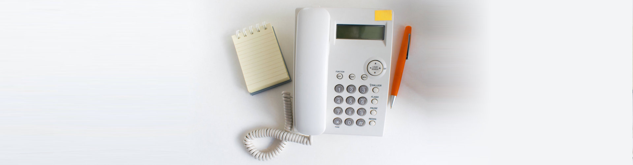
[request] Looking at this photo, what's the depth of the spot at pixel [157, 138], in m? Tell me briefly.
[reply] 0.684 m from the camera.
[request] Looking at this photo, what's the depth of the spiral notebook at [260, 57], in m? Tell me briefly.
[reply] 0.601 m from the camera.
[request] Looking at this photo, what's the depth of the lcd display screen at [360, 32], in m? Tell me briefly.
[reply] 0.529 m from the camera.
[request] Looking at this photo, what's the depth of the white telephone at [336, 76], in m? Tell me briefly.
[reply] 0.539 m from the camera.
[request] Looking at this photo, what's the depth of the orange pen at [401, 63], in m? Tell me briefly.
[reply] 0.593 m from the camera.
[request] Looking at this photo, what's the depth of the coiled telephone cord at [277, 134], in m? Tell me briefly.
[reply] 0.606 m from the camera.
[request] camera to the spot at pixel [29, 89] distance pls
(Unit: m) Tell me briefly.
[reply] I'd estimate 0.722 m.
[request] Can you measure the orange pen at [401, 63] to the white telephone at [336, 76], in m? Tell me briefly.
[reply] It comes to 0.129 m.
